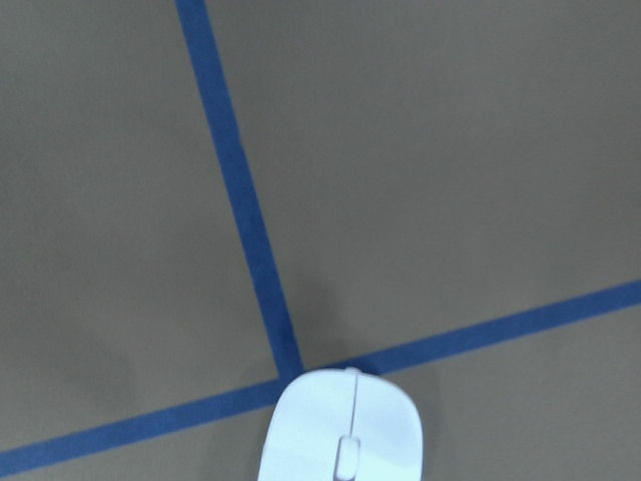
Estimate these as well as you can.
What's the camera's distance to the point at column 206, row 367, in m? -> The photo places the point at column 206, row 367 at a depth of 0.178 meters.
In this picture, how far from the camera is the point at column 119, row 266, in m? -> The depth at the point at column 119, row 266 is 0.172 meters.
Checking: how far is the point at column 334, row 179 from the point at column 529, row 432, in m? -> The vector from the point at column 334, row 179 to the point at column 529, row 432 has a length of 0.128 meters.
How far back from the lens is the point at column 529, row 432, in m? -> Along the camera's viewing axis, the point at column 529, row 432 is 0.187 meters out.
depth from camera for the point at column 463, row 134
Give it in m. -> The z-distance from the camera to the point at column 463, row 134 is 0.172 meters.
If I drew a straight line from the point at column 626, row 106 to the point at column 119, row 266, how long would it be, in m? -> The distance separating the point at column 626, row 106 and the point at column 119, row 266 is roughly 0.199 meters.
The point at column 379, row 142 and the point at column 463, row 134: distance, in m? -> The distance from the point at column 379, row 142 to the point at column 463, row 134 is 0.031 meters.
